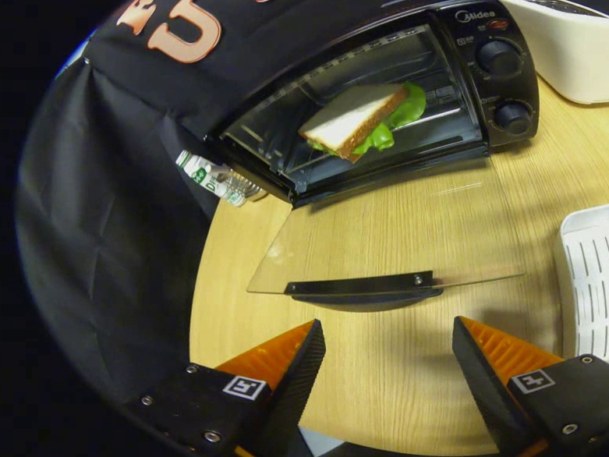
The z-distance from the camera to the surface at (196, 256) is 91.4 centimetres.
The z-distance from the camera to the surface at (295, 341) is 12.5 centimetres.
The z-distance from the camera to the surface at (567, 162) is 13.3 centimetres.
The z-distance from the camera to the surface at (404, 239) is 23.3 centimetres.
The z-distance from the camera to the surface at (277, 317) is 32.2 centimetres.
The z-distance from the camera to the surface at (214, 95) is 74.9 centimetres.
